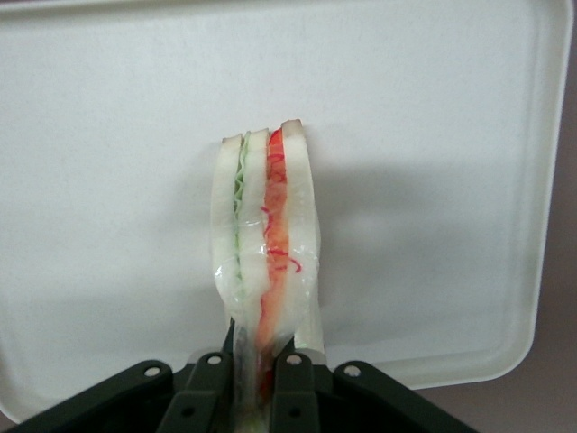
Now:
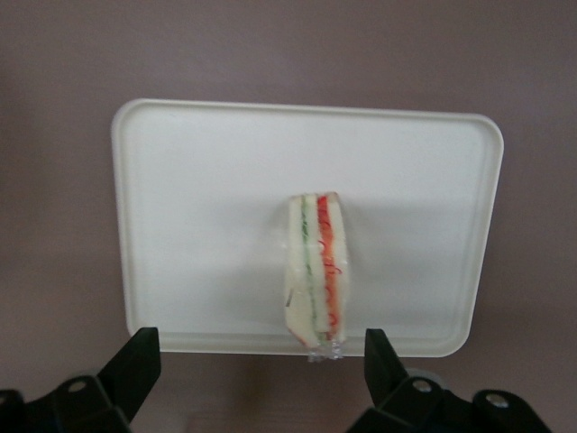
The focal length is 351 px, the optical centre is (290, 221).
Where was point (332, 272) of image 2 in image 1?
[282, 268]
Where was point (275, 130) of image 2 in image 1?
[165, 26]
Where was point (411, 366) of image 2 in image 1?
[445, 395]
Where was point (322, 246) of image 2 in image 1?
[266, 219]
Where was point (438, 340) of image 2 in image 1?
[484, 353]
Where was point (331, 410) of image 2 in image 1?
out of view
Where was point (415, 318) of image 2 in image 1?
[444, 323]
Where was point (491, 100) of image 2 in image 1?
out of view
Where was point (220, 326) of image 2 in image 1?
hidden
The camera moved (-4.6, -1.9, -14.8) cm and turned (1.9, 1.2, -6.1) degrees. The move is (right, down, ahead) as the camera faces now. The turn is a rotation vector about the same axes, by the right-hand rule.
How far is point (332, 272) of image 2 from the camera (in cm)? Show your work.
Match in image 1: (282, 268)
Lens distortion: small
Corrected for the turn = (282, 268) rotated by (-1.9, -1.2, 6.1) degrees = (269, 278)
Parallax in x = 269 − 332 = -63 px
Pixels from centre = 269 − 290 = -21 px
Depth = (focal length × move right − pixels from centre × move ahead) / parallax = (351 × (-4.6) − (-21) × (-14.8)) / (-63) = (-1614.6 − 310.8) / (-63) = -1925.4 / (-63) = 30.6 cm
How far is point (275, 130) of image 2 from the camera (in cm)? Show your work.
Match in image 1: (165, 26)
Lens distortion: small
Corrected for the turn = (165, 26) rotated by (-1.9, -1.2, 6.1) degrees = (180, 27)
Parallax in y = 27 − 130 = -103 px
Pixels from centre = 27 − 221 = -194 px
Depth = (focal length × move down − pixels from centre × move ahead) / parallax = (351 × (-1.9) − (-194) × (-14.8)) / (-103) = (-666.9 − 2871.2) / (-103) = -3538.1 / (-103) = 34.4 cm
